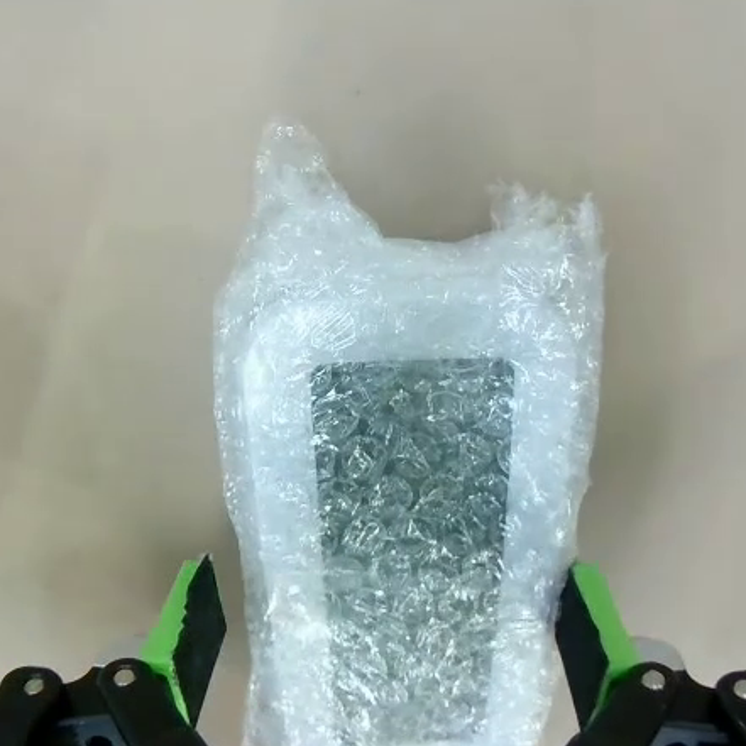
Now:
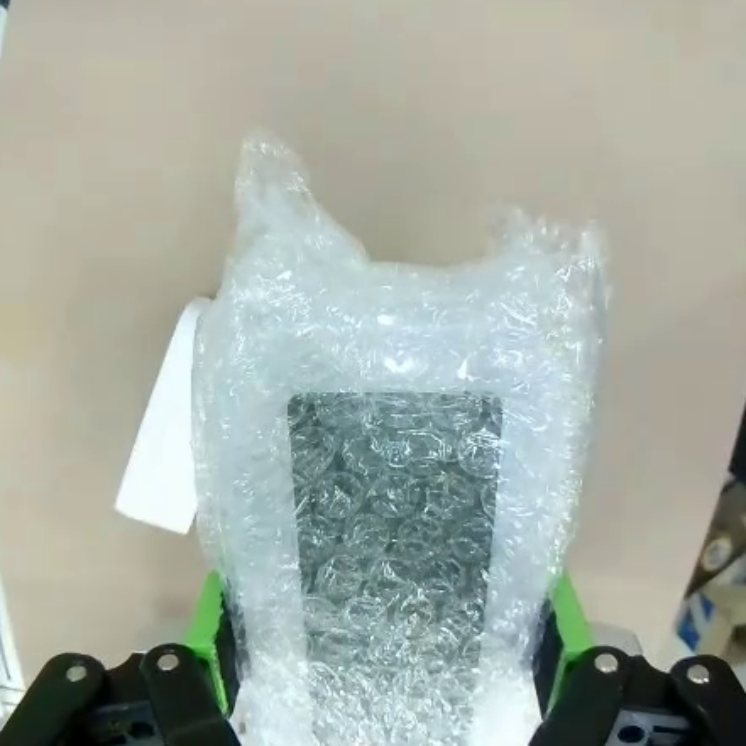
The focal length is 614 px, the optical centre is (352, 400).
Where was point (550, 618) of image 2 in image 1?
on the gripper
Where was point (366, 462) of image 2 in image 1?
moved
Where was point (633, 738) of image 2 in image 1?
on the gripper
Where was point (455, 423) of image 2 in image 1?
moved
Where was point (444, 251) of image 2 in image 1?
[339, 44]
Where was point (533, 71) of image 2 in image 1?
out of view
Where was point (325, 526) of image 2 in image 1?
moved
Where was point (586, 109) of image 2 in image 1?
out of view
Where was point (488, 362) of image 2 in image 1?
moved
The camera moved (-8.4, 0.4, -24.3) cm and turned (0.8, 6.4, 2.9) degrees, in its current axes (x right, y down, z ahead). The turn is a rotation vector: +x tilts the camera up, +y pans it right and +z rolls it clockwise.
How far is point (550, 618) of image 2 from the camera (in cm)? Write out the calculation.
In image 1: it moves with the camera, so can't triangulate
Estimated depth ≈ 11.5 cm
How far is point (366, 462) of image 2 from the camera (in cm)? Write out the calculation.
In image 1: it moved, so can't triangulate
Estimated depth ≈ 10.7 cm
